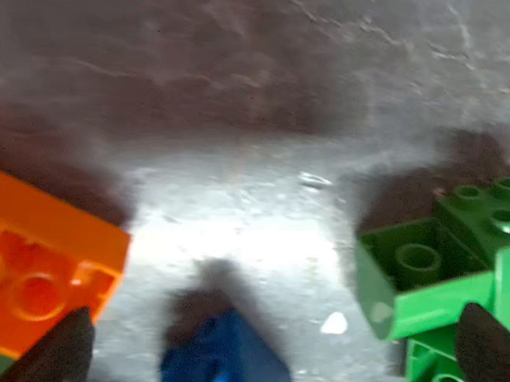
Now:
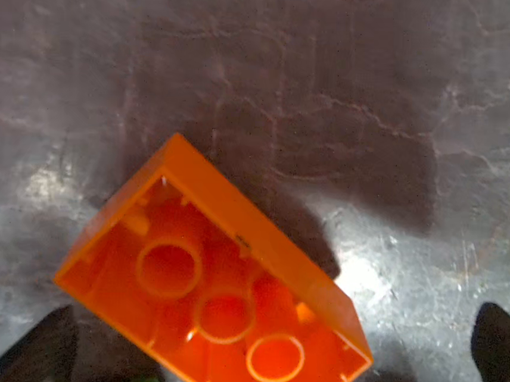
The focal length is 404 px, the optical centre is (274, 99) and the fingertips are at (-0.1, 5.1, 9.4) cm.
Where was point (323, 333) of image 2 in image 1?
[72, 264]
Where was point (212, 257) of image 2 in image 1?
out of view
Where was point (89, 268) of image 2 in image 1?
out of view
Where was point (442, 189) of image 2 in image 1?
[176, 114]
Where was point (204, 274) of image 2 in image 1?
out of view
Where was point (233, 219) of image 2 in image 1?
out of view
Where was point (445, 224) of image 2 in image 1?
[191, 144]
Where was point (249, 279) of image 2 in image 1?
out of view
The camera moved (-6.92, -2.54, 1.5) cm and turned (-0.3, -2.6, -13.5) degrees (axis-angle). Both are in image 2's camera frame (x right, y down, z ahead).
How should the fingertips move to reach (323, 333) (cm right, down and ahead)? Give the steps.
Same point in image 1: (72, 264)
Lens distortion: small
Without the rotation = (72, 264) rotated by (0.3, 2.6, 13.5) degrees = (63, 210)
Parallax in x = 63 − 323 = -260 px
Pixels from centre = 63 − 274 = -211 px
Depth = (focal length × move right − pixels from centre × move ahead) ÷ parallax = (404 × (-6.92) − (-211) × 1.5) ÷ (-260) = (-2795.68 − (-316.5)) ÷ (-260) = -2479.18 ÷ (-260) = 9.5 cm
Right of the camera ≈ 1.2 cm
Down from the camera ≈ 5.2 cm
Offset = (right, down, depth) − fingertips = (1.2, 5.2, 9.5) − (-0.1, 5.1, 9.4) = (1.3, 0.1, 0.1) cm
Between the fingers? yes
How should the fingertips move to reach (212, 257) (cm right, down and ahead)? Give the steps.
Same point in image 1: out of view, so can't triangulate
Depth by eye ≈ 9.1 cm
Right of the camera ≈ -1.4 cm
Down from the camera ≈ 3.3 cm
Offset = (right, down, depth) − fingertips = (-1.4, 3.3, 9.1) − (-0.1, 5.1, 9.4) = (-1.3, -1.8, -0.3) cm
Between the fingers? maybe
